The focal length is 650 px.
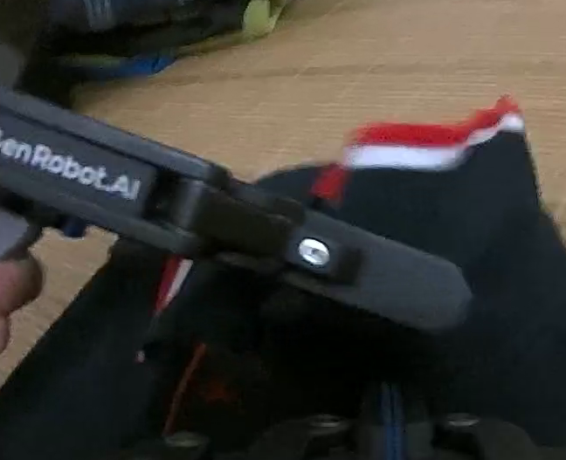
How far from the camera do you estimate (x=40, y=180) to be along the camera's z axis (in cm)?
14.3

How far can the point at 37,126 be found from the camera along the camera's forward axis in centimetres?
14.3

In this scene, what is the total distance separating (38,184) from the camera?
0.143 m

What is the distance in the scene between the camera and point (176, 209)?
145mm
